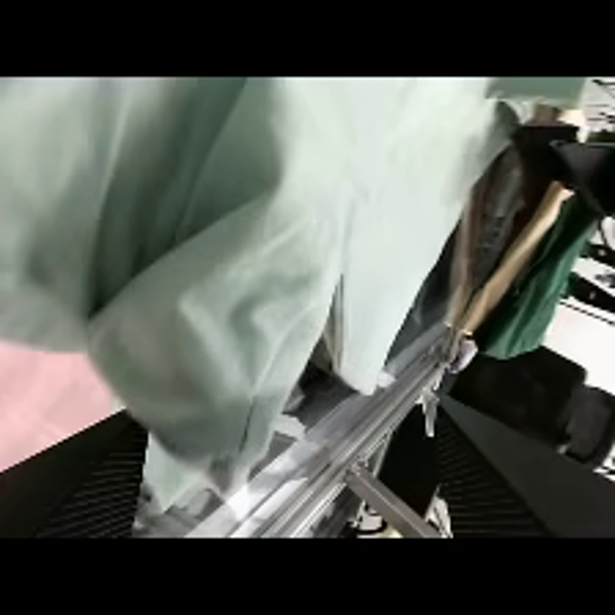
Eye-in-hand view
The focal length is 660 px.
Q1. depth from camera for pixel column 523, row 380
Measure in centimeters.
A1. about 197.1 centimeters

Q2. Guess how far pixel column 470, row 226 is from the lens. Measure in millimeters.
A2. about 921 millimeters

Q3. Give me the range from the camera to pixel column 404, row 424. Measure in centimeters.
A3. about 79.3 centimeters

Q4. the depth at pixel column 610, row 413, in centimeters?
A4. about 187.0 centimeters

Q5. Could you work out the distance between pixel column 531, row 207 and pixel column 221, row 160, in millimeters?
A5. about 743 millimeters

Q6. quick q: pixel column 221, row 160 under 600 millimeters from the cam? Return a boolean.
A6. true

